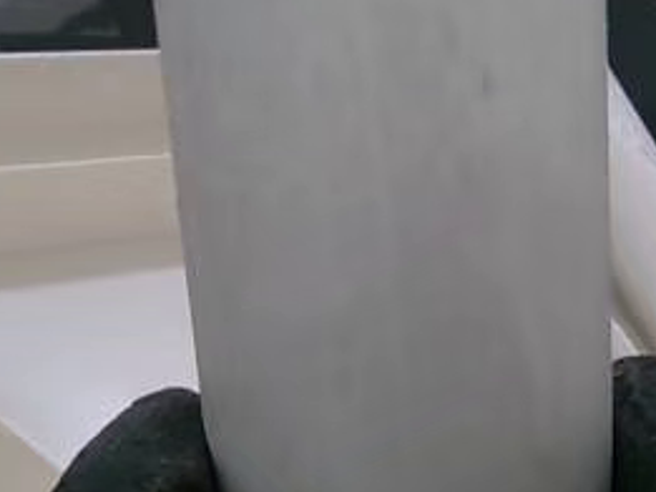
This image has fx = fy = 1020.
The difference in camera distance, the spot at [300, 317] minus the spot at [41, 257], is -211 millimetres.
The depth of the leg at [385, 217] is 73 millimetres.
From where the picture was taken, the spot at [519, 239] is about 74 millimetres away.
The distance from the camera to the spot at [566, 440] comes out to 77 millimetres.
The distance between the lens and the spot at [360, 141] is 73 millimetres.
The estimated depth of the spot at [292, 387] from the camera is 76 millimetres.
